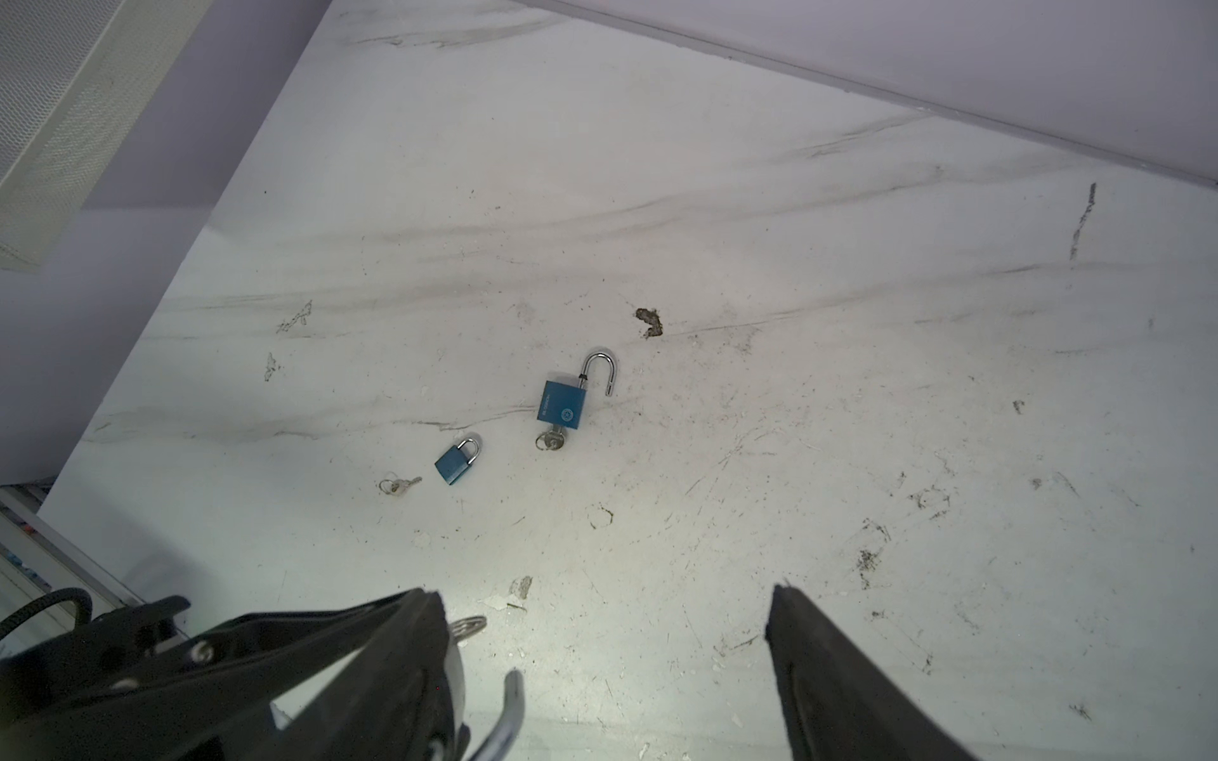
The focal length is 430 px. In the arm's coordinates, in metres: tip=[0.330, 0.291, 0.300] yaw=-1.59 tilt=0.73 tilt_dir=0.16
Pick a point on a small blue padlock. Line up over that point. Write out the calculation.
Small blue padlock: at (454, 463)
Where the gripper would land: (650, 515)
Offset right in the picture ≈ -0.175 m
Offset up in the picture ≈ 0.043 m
Picture right, in the arm's axes = (cos(yaw), sin(yaw)) = (cos(-1.59), sin(-1.59)) = (-0.019, -1.000)
Picture up, in the arm's axes = (-sin(yaw), cos(yaw)) = (1.000, -0.019)
Move = offset right × picture right + offset up × picture up = -0.175 × (-0.019, -1.000) + 0.043 × (1.000, -0.019) = (0.046, 0.174) m
New position = tip + move = (0.330, 0.291) + (0.046, 0.174) = (0.376, 0.465) m
Distance to move = √(0.046² + 0.174²) = 0.180 m
Already lined up (within 0.02 m)? 0.180 ≥ 0.02, so no
